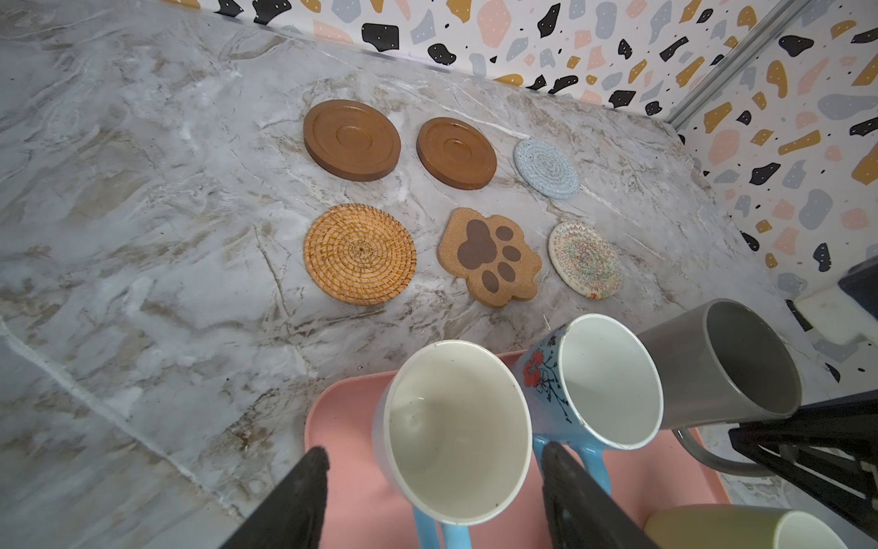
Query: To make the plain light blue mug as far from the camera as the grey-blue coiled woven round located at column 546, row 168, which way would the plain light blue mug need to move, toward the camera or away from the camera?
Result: Away from the camera
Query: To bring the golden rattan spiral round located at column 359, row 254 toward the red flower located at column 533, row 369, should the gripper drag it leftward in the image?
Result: No
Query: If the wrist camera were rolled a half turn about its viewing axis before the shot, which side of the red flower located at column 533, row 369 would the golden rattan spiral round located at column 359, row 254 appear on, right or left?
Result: Right
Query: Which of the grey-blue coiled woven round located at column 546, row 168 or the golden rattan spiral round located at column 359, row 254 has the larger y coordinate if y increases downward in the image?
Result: The golden rattan spiral round
